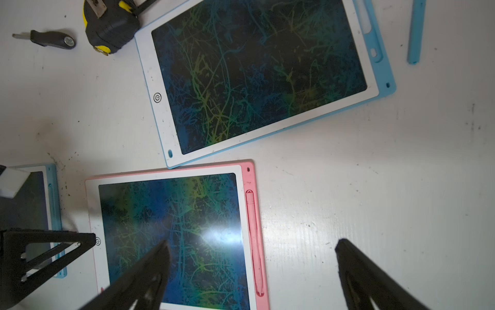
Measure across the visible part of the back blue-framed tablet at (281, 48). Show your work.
True span ≈ 26.6 cm
Opposite edges: (149, 95), (358, 21)
Apparent span = √((358 - 149)² + (95 - 21)²) = 222 px
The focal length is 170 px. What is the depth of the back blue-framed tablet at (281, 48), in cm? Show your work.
Depth = focal length · true span / apparent span = 170 · 26.6 / 222 = 20.4 cm
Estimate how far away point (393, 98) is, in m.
0.17
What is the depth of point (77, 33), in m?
0.27
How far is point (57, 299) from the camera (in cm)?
29.8
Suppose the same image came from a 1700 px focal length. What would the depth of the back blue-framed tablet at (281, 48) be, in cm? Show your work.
Depth = focal length · true span / apparent span = 1700 · 26.6 / 222 = 203.7 cm
